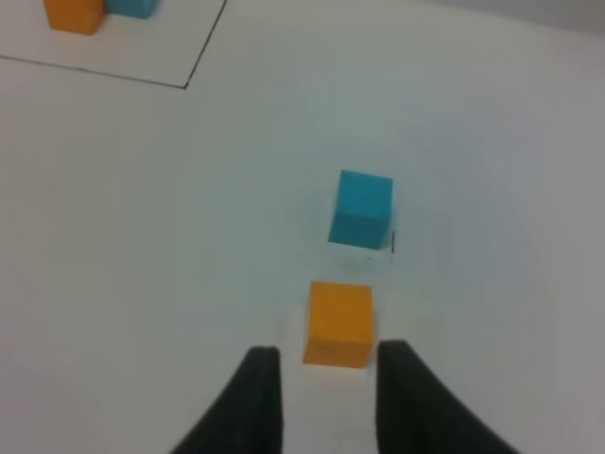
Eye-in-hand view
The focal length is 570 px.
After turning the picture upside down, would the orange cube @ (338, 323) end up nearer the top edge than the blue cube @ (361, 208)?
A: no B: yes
B
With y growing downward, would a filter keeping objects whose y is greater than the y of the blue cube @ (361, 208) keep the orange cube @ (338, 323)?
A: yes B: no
A
